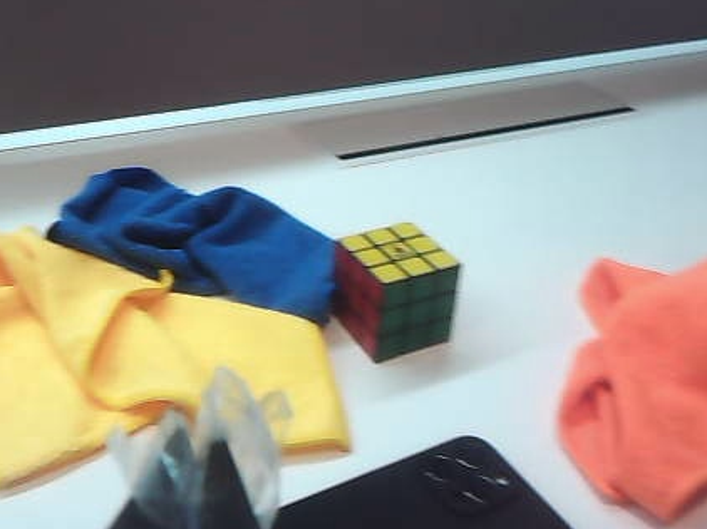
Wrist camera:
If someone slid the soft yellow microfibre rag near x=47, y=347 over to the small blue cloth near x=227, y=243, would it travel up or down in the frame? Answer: up
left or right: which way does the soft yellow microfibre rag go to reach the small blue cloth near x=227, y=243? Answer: right
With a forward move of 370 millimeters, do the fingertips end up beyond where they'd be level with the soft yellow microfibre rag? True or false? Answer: true
